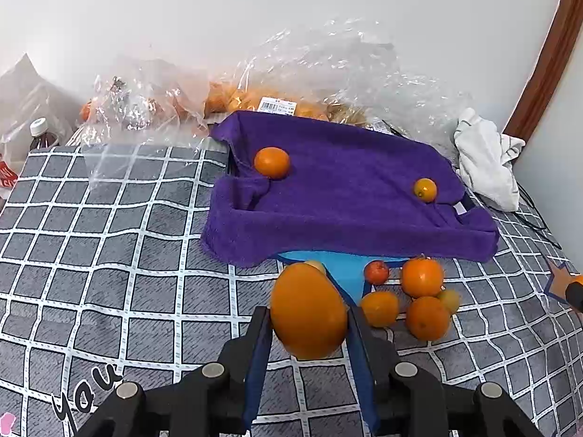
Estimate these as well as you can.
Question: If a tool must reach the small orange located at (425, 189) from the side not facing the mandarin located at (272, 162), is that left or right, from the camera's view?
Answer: right

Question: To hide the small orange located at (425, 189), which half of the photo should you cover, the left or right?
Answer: right

